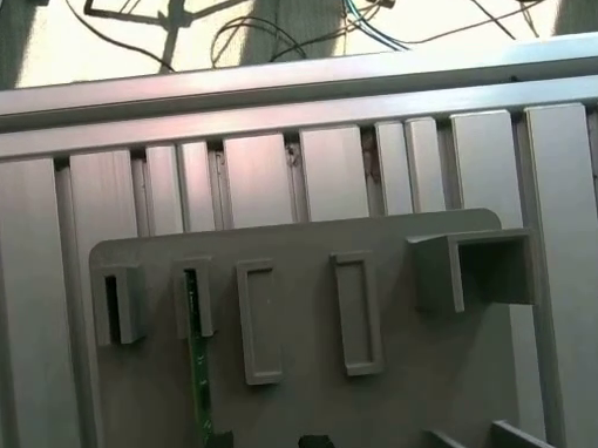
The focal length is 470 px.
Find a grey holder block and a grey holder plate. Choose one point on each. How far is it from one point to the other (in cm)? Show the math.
Grey holder block: pixel (471, 267), depth ≈ 22.8 cm
Grey holder plate: pixel (324, 345), depth ≈ 22.9 cm
Difference across the image ≈ 8.3 cm
Depth difference = 22.9 - 22.8 = 0.1 cm
Distance = sqrt(difference across the image^2 + depth difference^2) = sqrt(8.3^2 + 0.1^2) = 8.3 cm
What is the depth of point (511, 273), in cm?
20.3
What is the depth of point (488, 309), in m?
0.231
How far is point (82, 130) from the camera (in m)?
0.238
